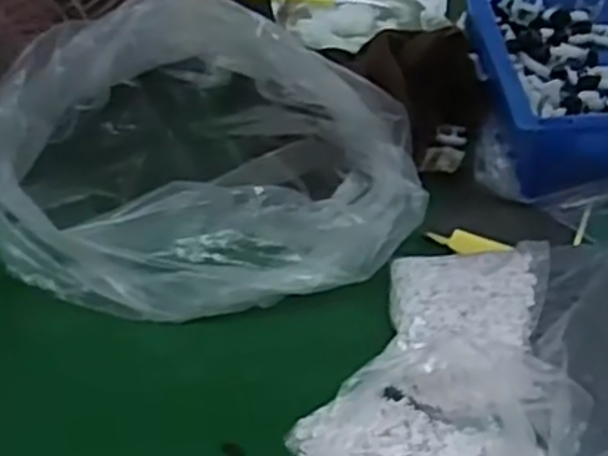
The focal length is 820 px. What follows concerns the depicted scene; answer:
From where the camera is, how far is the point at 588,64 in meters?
0.63

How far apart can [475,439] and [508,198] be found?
0.20 m

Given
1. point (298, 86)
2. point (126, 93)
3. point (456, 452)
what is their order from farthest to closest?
point (126, 93), point (298, 86), point (456, 452)

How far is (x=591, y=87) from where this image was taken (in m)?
0.62

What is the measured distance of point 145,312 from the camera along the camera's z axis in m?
0.48

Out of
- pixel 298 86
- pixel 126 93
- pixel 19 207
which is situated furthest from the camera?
pixel 126 93

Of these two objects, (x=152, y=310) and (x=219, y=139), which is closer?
(x=152, y=310)

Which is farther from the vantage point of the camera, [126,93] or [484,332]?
[126,93]

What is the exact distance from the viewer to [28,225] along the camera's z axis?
0.48m

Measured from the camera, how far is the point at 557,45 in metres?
0.64

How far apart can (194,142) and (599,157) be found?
287 millimetres

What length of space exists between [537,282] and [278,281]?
146 mm

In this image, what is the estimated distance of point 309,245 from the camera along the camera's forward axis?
48.2cm

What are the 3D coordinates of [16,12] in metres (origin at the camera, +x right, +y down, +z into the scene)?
(-0.178, -0.134, 0.527)

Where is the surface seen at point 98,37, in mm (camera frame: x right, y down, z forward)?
(-120, -111, 494)

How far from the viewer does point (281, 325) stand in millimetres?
502

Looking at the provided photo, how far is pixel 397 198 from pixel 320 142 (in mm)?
71

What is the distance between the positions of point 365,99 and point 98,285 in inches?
7.64

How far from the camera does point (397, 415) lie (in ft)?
1.41

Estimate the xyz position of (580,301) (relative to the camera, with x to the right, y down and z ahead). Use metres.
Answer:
(0.145, 0.038, 0.419)

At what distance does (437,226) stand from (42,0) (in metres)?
0.29

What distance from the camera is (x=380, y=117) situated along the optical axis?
0.49m

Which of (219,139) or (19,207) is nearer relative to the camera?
(19,207)
